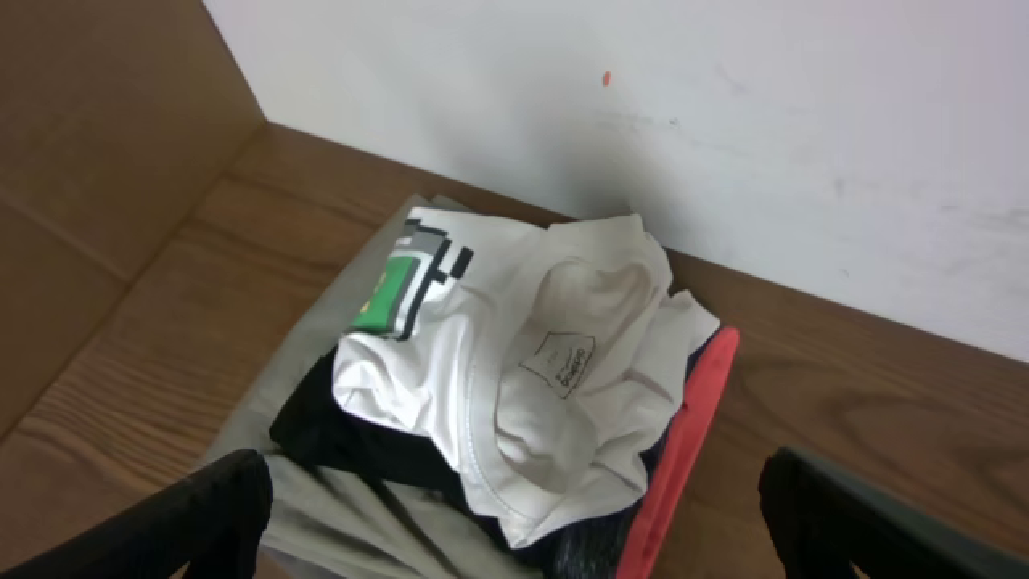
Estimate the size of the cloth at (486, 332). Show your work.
Physical size ~ 21.8 cm
Edges: (383, 275), (663, 430)
Size in pixels = sqrt((663 - 383)**2 + (430 - 275)**2) = 320 px
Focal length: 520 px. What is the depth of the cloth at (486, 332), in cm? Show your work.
Depth = focal length * physical size / size in pixels = 520 * 21.8 / 320 = 35.4 cm
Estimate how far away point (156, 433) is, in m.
0.410
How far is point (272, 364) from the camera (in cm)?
39.8
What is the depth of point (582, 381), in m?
0.344
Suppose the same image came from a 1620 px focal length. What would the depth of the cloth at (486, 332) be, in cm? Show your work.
Depth = focal length * physical size / size in pixels = 1620 * 21.8 / 320 = 110.4 cm
